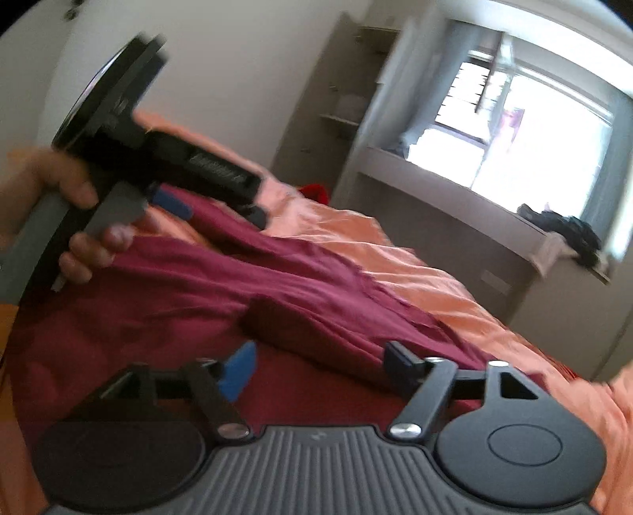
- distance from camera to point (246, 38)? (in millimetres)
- about 1280 millimetres
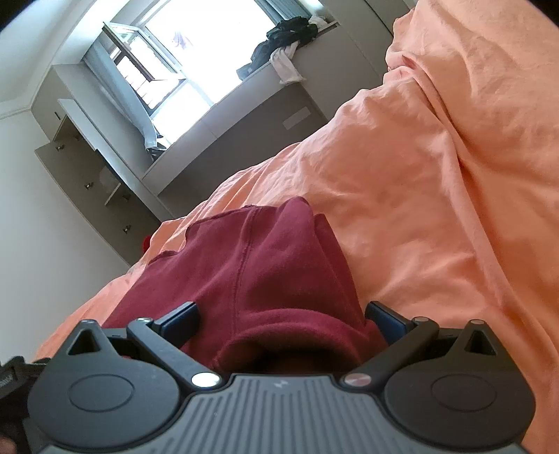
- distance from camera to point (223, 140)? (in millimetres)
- about 2053 millimetres
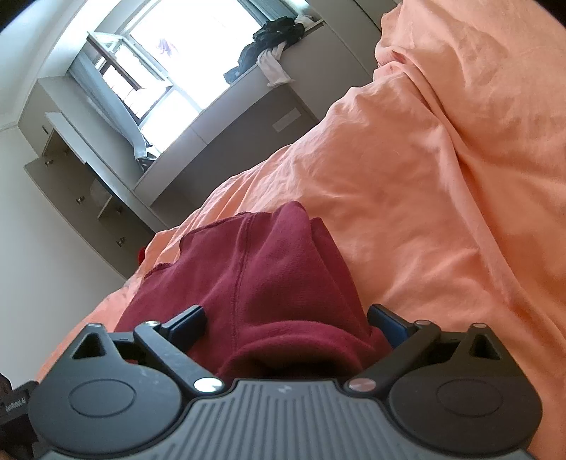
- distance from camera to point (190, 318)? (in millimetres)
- about 115 millimetres
